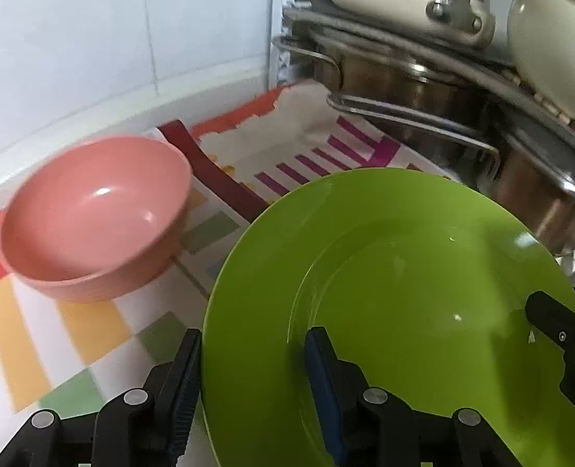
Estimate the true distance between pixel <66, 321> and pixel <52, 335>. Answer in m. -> 0.013 m
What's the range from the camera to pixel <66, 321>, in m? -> 0.147 m
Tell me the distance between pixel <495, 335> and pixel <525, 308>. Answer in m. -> 0.027 m
